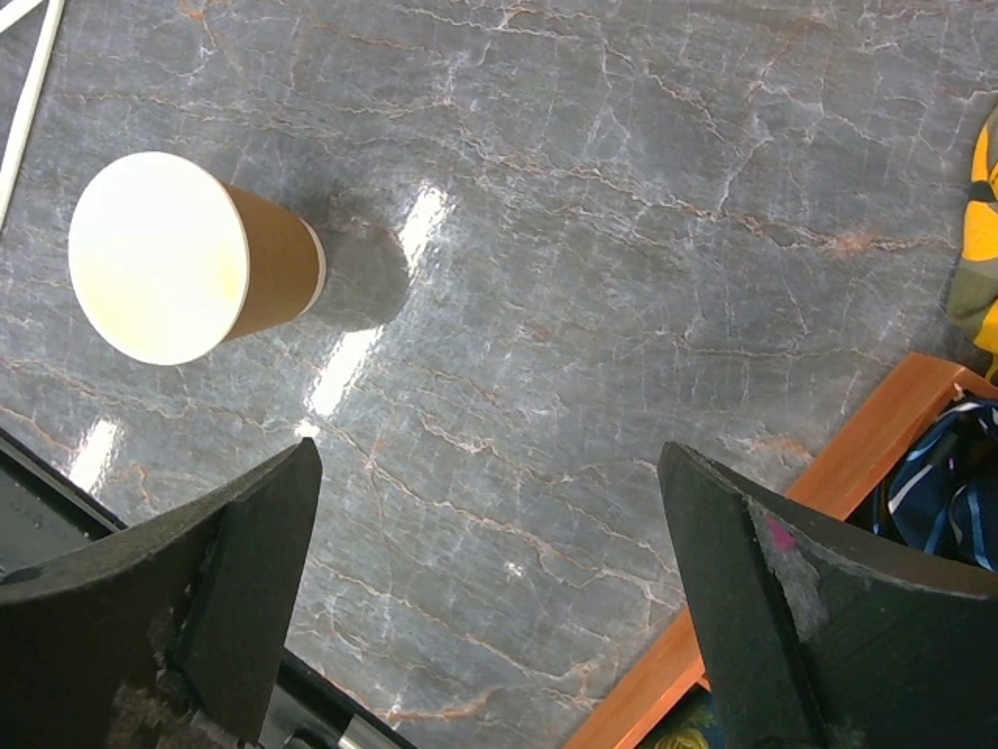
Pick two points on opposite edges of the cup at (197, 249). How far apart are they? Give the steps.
Real size ≈ 8.5 cm
Opposite edges: (143, 360), (229, 185)
Apparent size = √((229 − 143)² + (360 − 185)²) = 195 px
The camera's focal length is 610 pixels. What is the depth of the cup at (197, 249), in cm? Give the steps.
Depth = focal length × real size / apparent size = 610 × 8.5 / 195 = 26.6 cm
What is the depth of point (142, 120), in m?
0.35
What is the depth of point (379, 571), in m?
0.36
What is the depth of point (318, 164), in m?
0.33
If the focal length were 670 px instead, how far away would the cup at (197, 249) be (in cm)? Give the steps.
Depth = focal length × real size / apparent size = 670 × 8.5 / 195 = 29.2 cm
